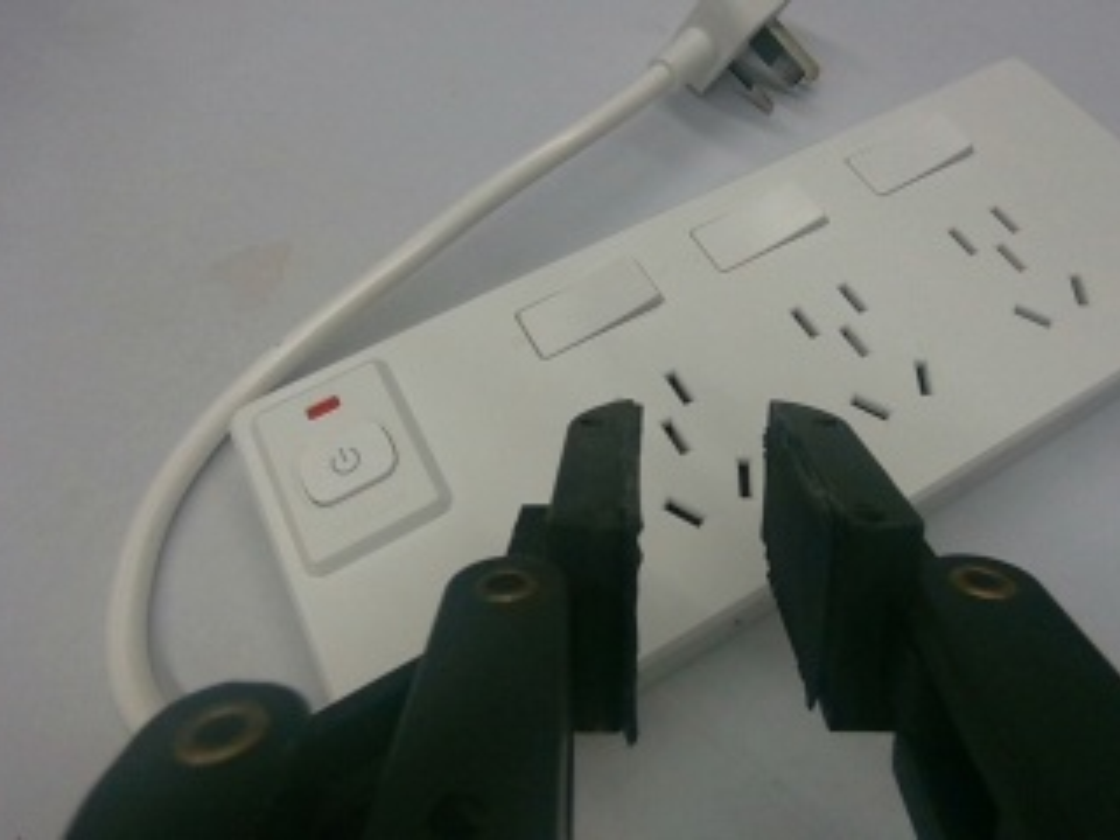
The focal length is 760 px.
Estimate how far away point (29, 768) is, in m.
0.148
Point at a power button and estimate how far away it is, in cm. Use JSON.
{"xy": [351, 460], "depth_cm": 14.7}
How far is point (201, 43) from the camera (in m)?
0.244
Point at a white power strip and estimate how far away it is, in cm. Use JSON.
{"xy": [939, 281], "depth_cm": 16.7}
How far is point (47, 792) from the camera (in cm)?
14.6
